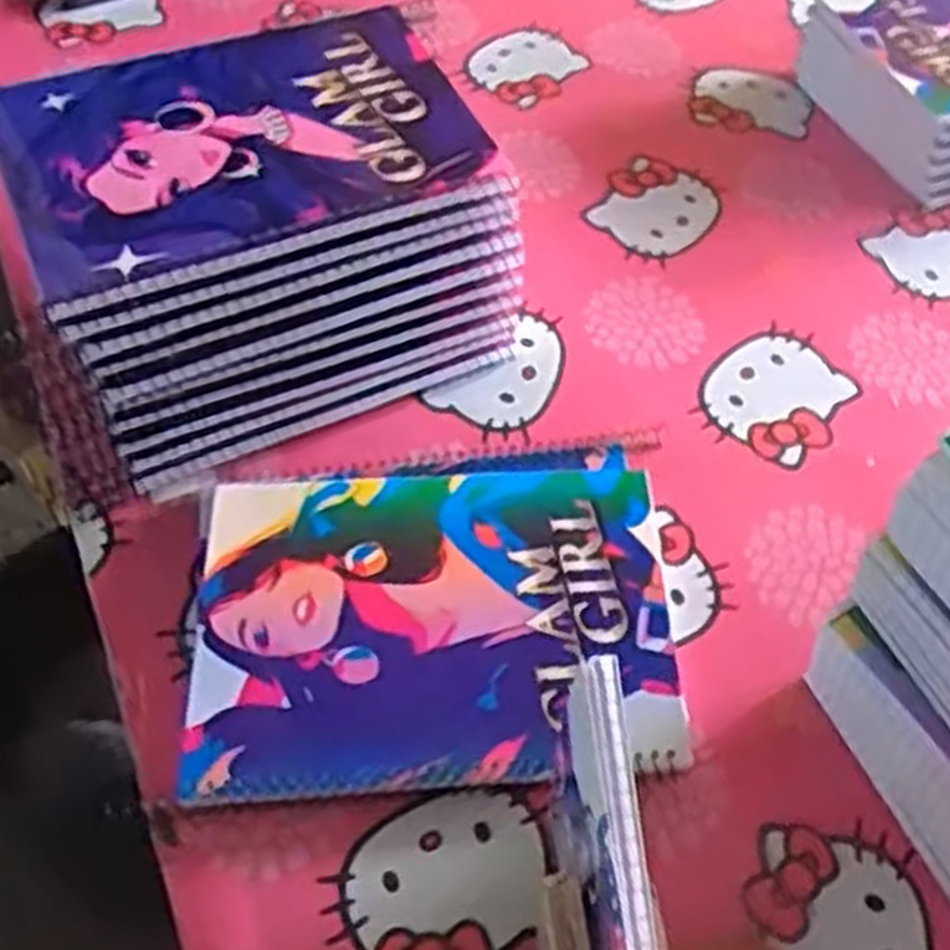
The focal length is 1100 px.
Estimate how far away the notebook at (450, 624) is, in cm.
47.6
